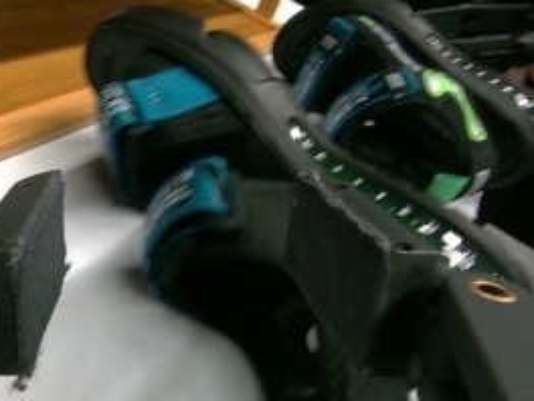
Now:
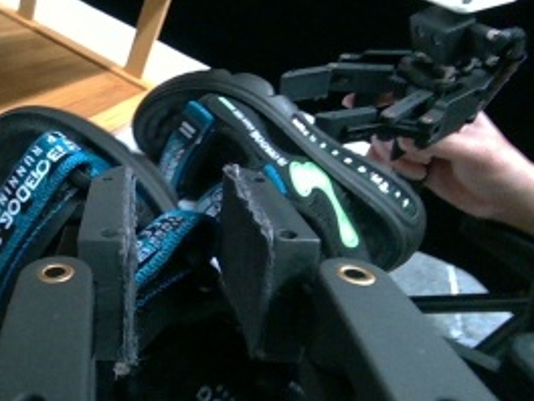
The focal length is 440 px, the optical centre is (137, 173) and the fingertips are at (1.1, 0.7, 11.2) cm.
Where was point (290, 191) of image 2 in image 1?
[422, 90]
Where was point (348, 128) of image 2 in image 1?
[481, 53]
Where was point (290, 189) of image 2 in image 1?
[422, 89]
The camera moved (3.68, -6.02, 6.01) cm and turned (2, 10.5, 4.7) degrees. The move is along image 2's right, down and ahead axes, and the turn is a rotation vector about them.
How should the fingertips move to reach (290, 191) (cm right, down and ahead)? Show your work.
Match in image 1: (422, 90)
Lens distortion: small
Without the rotation = (422, 90) rotated by (-2, -10.5, -4.7) degrees = (311, 95)
Parallax in y = 95 − 191 = -96 px
Pixels from centre = 95 − 173 = -78 px
Depth = (focal length × move down − pixels from centre × move ahead) ÷ parallax = (440 × (-6.02) − (-78) × 6.01) ÷ (-96) = (-2648.8 − (-468.78)) ÷ (-96) = -2180.02 ÷ (-96) = 22.7 cm
Right of the camera = (x − centre x) × depth ÷ focal length = (290 − 137) × 22.7 ÷ 440 = 7.9 cm
Down from the camera = (y − centre y) × depth ÷ focal length = (191 − 173) × 22.7 ÷ 440 = 0.9 cm
From the fingertips = (right, down, depth) − fingertips = (7.9, 0.9, 22.7) − (1.1, 0.7, 11.2) = (6.8, 0.2, 11.5) cm
Would closing now pinch that exact spot? no
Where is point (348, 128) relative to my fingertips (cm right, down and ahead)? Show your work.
Match in image 1: (481, 53)
Lens distortion: small
Without the rotation = (481, 53) rotated by (-2, -10.5, -4.7) degrees = (355, 60)
Parallax in y = 60 − 128 = -68 px
Pixels from centre = 60 − 173 = -113 px
Depth = (focal length × move down − pixels from centre × move ahead) ÷ parallax = (440 × (-6.02) − (-113) × 6.01) ÷ (-68) = (-2648.8 − (-679.13)) ÷ (-68) = -1969.67 ÷ (-68) = 29.0 cm
Right of the camera ≈ 14.1 cm
Down from the camera ≈ -3.0 cm
From the fingertips = (right, down, depth) − fingertips = (14.1, -3.0, 29.0) − (1.1, 0.7, 11.2) = (13.0, -3.7, 17.8) cm
Would closing now pinch that exact spot? no
